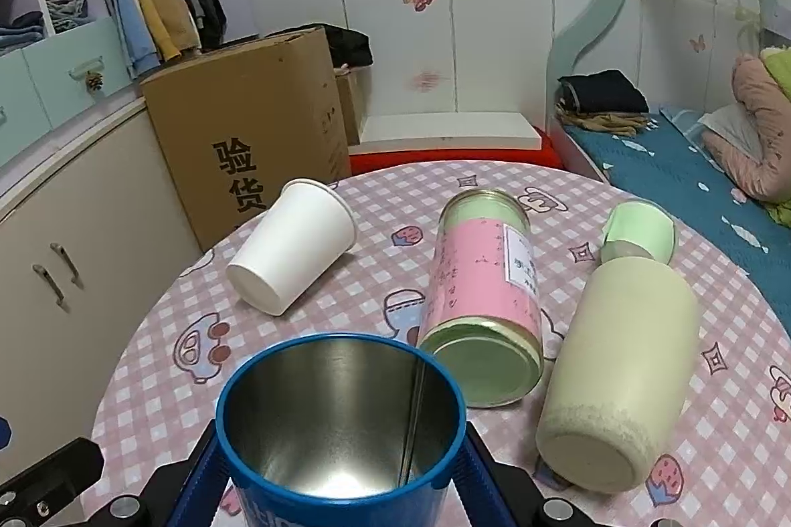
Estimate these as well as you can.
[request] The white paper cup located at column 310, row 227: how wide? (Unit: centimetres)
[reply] About 5.9 cm across.
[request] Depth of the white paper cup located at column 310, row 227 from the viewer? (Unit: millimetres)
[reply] Looks like 288 mm.
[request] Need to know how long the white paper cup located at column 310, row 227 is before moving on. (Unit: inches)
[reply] I'd put the white paper cup located at column 310, row 227 at 4.1 in.
